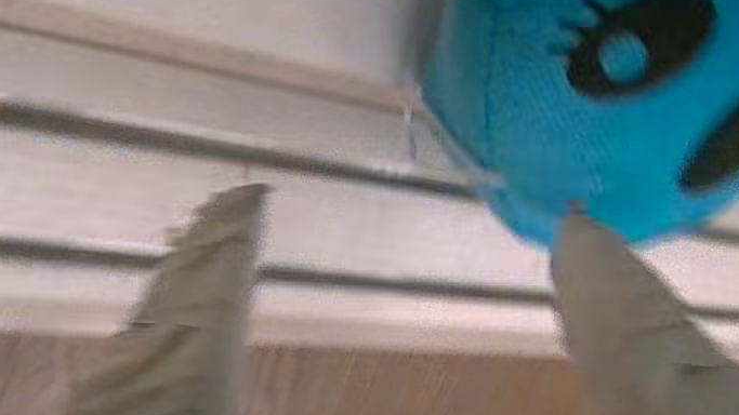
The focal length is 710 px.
Depth comparison between point (514, 255) and point (690, 138): which is farther? Use a full sentence.
Ranking point (514, 255) and point (690, 138) by depth, the farther comes out as point (514, 255).
Pick the nearer of point (416, 23) and point (482, 69). Use a full sentence.
When point (416, 23) and point (482, 69) are compared by distance to the camera, the closer is point (482, 69).
I want to know how far point (480, 142) is from the camera. I need it in cm. Tell me briefly.
Point (480, 142) is at a depth of 19.7 cm.
Compute the depth of point (522, 115) in camera coordinates. I need it in cm. Tell me briefly.
The range from the camera to point (522, 115) is 18.2 cm.
Guess how far point (514, 51) is from the lens. I need it in cm. Tell me briefly.
Point (514, 51) has a depth from the camera of 17.8 cm.
how far is it point (522, 115) to point (514, 255)
I need it in cm. Tell me briefly.
The distance of point (522, 115) from point (514, 255) is about 11.0 cm.
